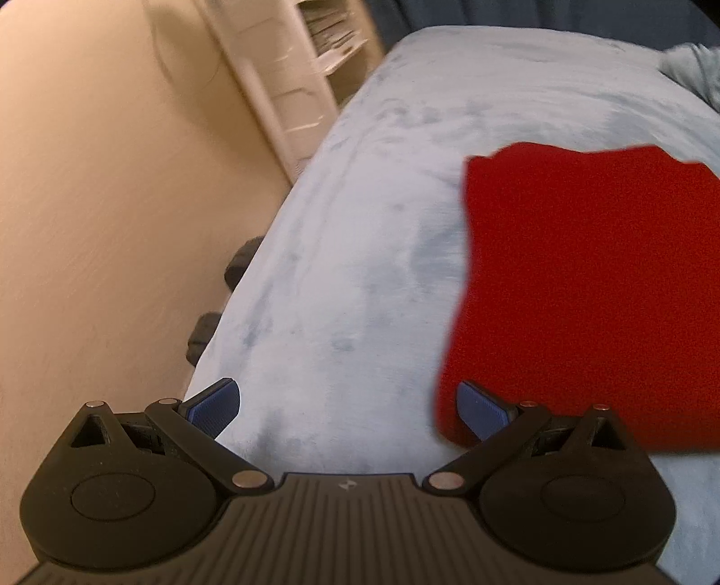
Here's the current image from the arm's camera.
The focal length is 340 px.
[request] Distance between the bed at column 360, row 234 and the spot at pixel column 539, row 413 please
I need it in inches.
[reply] about 9.6 inches
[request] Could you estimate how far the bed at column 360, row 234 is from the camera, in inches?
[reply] about 12.0 inches
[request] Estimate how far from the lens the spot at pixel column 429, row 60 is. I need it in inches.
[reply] about 24.8 inches
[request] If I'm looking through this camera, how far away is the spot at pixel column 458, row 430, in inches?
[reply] about 6.7 inches
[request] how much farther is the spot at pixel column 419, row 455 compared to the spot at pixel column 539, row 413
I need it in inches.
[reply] about 3.5 inches
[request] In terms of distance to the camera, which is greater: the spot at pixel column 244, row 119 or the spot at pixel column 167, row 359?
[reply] the spot at pixel column 244, row 119
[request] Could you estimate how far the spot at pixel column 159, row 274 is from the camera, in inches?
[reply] about 26.3 inches
